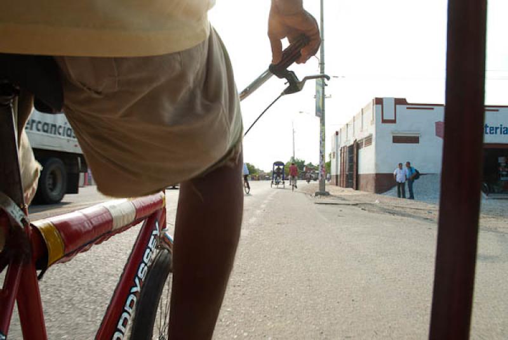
How far does the brake lever lie from the point of view of this shot? Round it.
=> The brake lever sits about 115 cm away.
Which one's further back, the khaki shorts or the handlebar grip?
=> I'd go with the handlebar grip.
Where along the depth axis is the padded bicycle bar, counting from the camera? Round it.
=> Its depth is about 105 cm.
Please identify which of the point at <467, 44> and the point at <75, 66> is nearest the camera.
=> The point at <467, 44> is closer to the camera.
